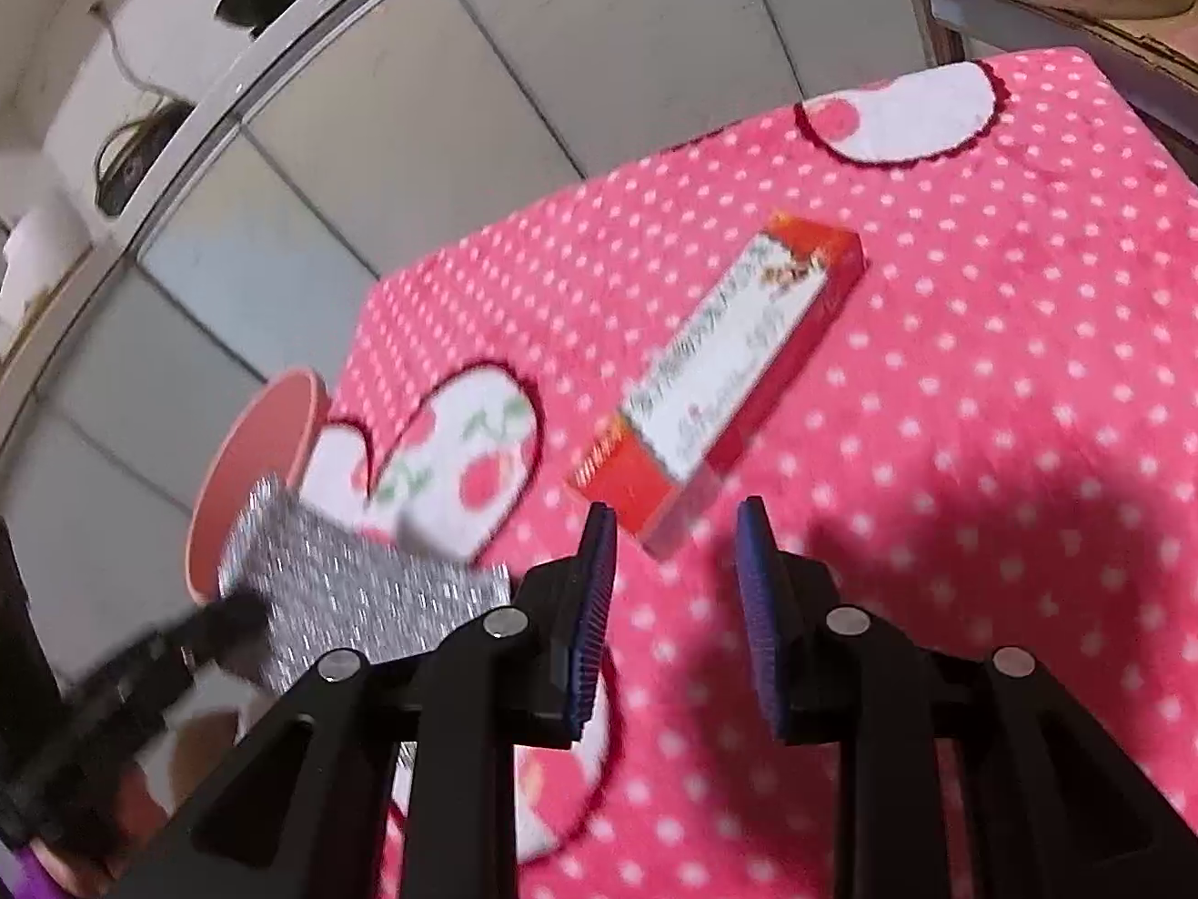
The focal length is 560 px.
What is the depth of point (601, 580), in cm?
10.0
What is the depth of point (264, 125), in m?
0.630
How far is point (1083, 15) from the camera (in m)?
0.203
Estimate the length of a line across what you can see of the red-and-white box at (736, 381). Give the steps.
Physical size ~ 4.3 cm
Endpoints: (675, 335), (773, 408)
Size in the image = sqrt((773 - 675)**2 + (408 - 335)**2) = 122 px
